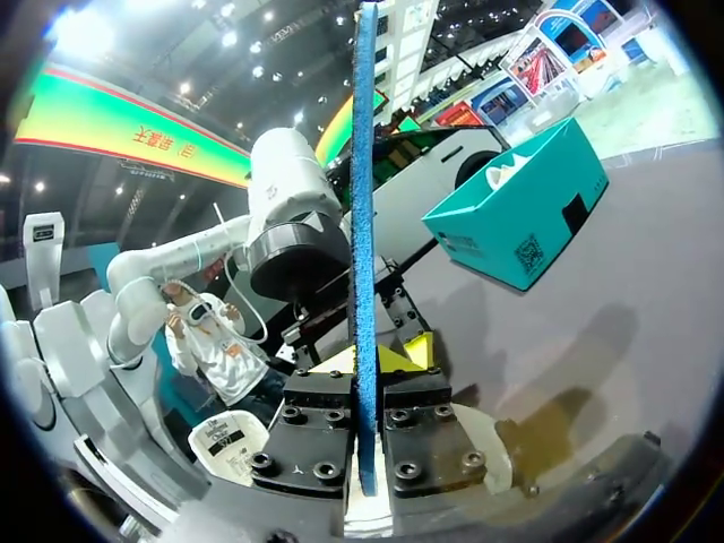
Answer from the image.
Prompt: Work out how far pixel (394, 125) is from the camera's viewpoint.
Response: ~6.16 m

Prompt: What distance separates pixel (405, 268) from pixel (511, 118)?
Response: ~5.83 m

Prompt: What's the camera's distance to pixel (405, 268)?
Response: ~2.64 m

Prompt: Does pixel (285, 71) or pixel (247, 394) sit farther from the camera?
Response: pixel (285, 71)

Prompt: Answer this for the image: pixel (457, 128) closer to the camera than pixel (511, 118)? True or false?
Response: true

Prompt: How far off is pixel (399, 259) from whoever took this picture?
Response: ~2.62 m

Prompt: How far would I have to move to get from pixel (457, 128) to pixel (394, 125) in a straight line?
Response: ~4.51 m

